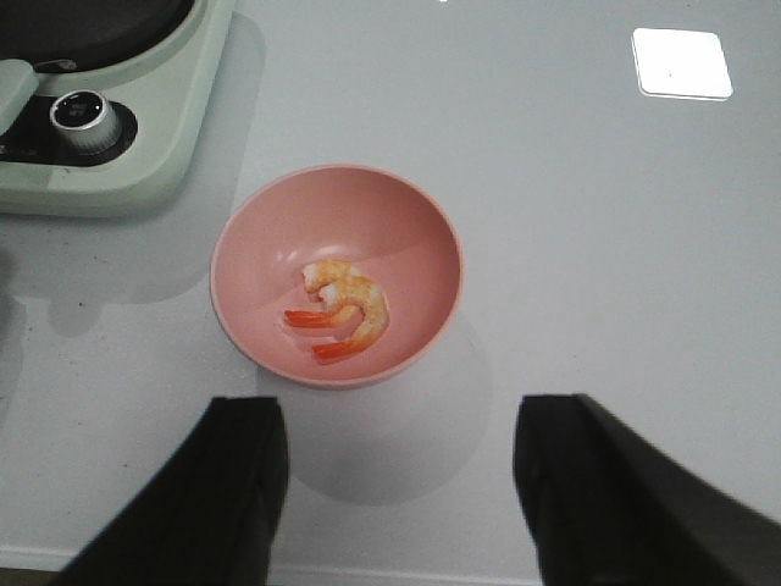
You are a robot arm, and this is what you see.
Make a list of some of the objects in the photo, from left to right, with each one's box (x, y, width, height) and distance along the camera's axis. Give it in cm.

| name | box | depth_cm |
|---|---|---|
| pink bowl | [211, 165, 251, 223] | 36.7 |
| orange shrimp | [286, 276, 103, 83] | 35.7 |
| orange shrimp | [286, 259, 75, 68] | 36.8 |
| white square | [632, 28, 100, 72] | 48.2 |

